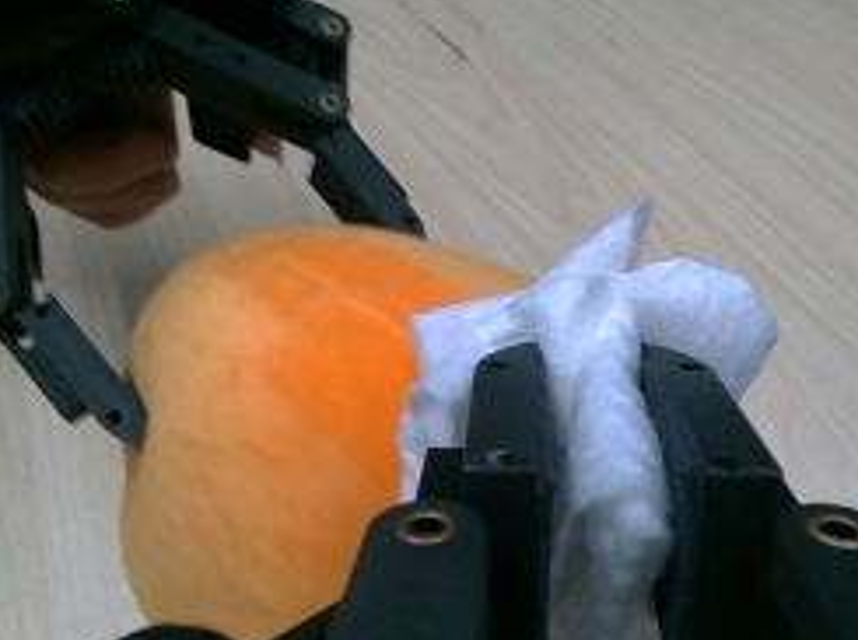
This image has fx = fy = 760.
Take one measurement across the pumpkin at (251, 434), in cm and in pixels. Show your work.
Physical span ≈ 8.7 cm
Edges: (144, 614), (372, 233)
Span in the image = √((372 − 144)² + (614 − 233)²) = 444 px
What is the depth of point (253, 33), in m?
0.20
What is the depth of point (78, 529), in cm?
22.8
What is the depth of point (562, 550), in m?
0.08
